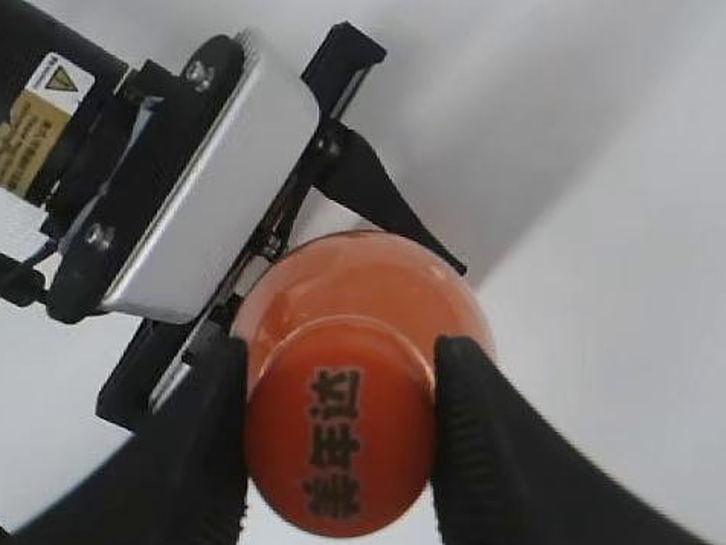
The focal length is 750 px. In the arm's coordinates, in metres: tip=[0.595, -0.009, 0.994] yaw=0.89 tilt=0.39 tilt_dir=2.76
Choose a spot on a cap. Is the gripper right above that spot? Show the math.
Cap: pixel (336, 437)
Going straight down, the gripper lands at: (343, 398)
Error right in the image ~ 0.000 m
Error up in the image ~ -0.002 m
Image right, in the arm's axes = (cos(yaw), sin(yaw)) = (cos(0.89), sin(0.89)) = (0.629, 0.777)
Image up, in the arm's axes = (-sin(yaw), cos(yaw)) = (-0.777, 0.629)
Move = error right * image right + error up * image up = 0.000 * (0.629, 0.777) + (-0.002) * (-0.777, 0.629) = (0.002, -0.001) m
Goal = tip + move = (0.595, -0.009) + (0.002, -0.001) = (0.597, -0.010) m
Length of the move = sqrt(0.002**2 + (-0.001)**2) = 0.002 m
Lined up (within 0.02 m)? 0.002 < 0.02, so yes
